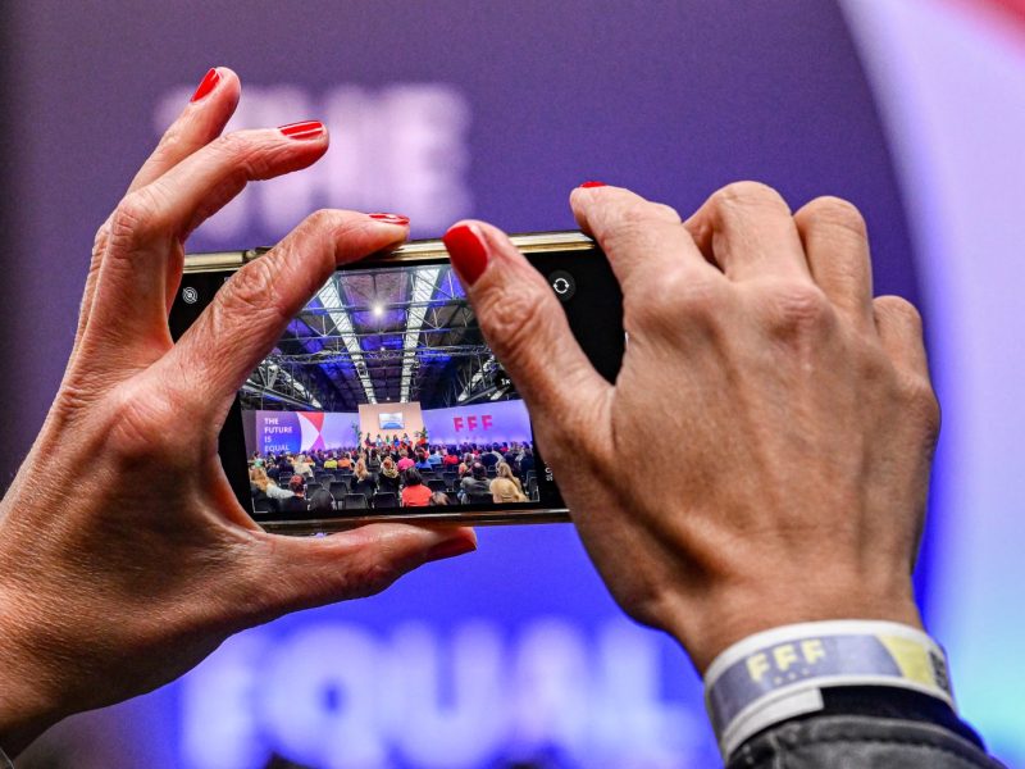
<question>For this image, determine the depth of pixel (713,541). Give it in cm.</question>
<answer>24.3</answer>
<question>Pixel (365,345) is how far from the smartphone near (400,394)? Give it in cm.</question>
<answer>1.6</answer>
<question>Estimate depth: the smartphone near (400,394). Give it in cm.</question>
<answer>36.8</answer>
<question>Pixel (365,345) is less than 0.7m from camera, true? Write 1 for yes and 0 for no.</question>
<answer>1</answer>
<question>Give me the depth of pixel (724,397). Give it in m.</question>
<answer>0.250</answer>
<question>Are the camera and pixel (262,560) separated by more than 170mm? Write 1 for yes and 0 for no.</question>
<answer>1</answer>
